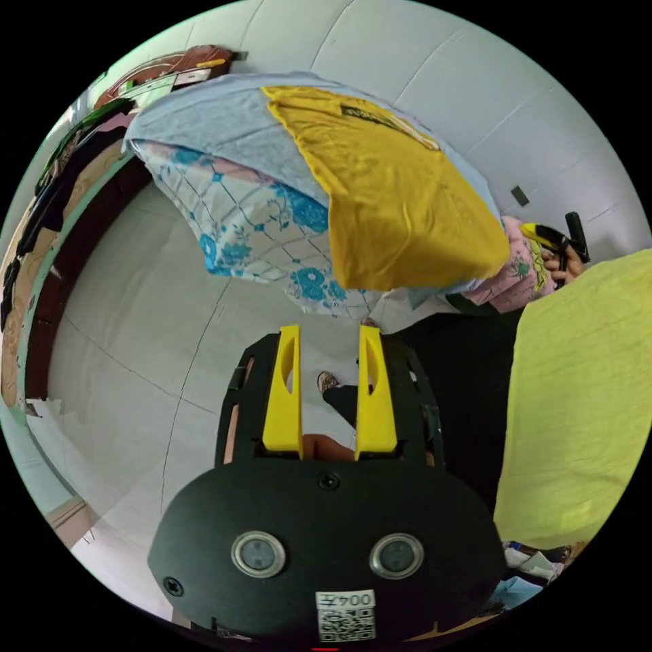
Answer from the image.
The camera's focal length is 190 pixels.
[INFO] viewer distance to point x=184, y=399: 80.9 cm
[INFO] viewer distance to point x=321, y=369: 99.6 cm
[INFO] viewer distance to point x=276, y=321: 99.5 cm
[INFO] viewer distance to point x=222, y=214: 21.1 cm
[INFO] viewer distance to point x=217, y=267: 29.0 cm
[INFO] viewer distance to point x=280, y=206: 20.0 cm
